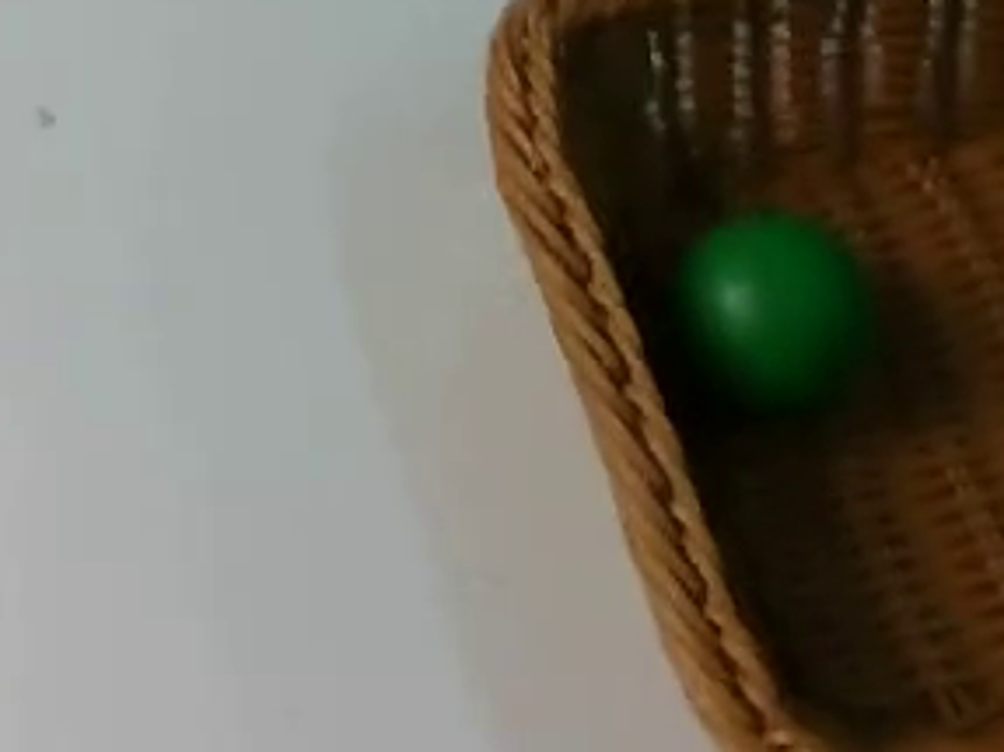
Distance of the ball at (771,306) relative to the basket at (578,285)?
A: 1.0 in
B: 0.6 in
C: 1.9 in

C: 1.9 in

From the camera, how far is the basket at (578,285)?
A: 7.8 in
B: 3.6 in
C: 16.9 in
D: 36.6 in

C: 16.9 in

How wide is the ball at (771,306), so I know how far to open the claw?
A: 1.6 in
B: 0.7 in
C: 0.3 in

A: 1.6 in

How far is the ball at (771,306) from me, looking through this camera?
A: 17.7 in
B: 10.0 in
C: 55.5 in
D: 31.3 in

A: 17.7 in

